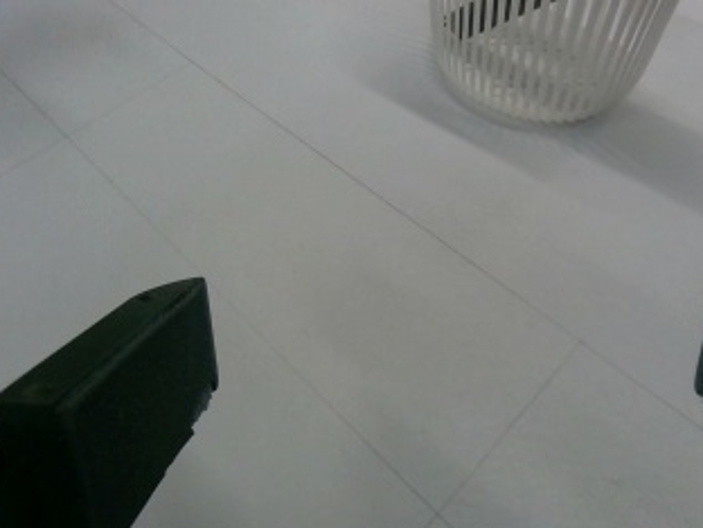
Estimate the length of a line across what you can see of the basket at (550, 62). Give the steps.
Physical size: about 11.5 cm
Edge pixels: (435, 62), (647, 62)
Size in pixels = 647 - 435 = 212 px
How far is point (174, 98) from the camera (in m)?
0.311
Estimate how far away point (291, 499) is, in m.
0.186
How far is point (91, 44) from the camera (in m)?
0.346
